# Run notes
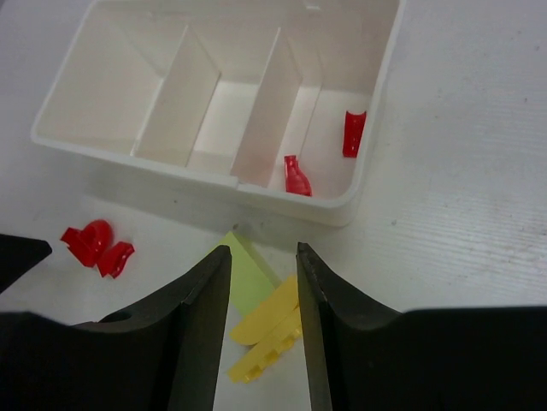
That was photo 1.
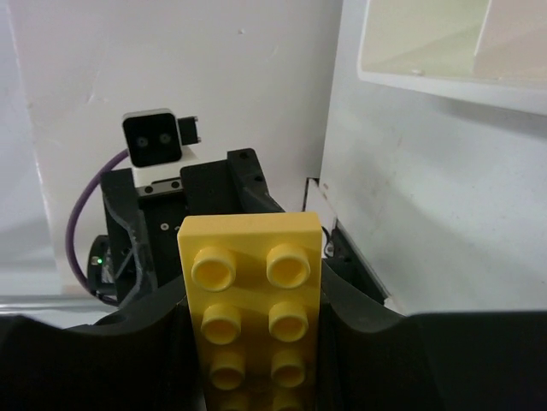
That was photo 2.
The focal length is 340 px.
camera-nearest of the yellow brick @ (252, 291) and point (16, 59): The yellow brick @ (252, 291)
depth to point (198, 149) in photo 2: 678 mm
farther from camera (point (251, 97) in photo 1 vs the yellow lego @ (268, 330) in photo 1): Point (251, 97) in photo 1
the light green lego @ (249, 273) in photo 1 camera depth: 242 mm
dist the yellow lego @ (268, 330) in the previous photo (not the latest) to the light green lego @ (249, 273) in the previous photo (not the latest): 41 mm
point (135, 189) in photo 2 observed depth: 227 mm
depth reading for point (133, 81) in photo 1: 337 mm
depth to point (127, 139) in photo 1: 343 mm
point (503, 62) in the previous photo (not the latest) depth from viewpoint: 254 mm
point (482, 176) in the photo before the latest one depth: 238 mm
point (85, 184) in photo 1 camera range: 364 mm
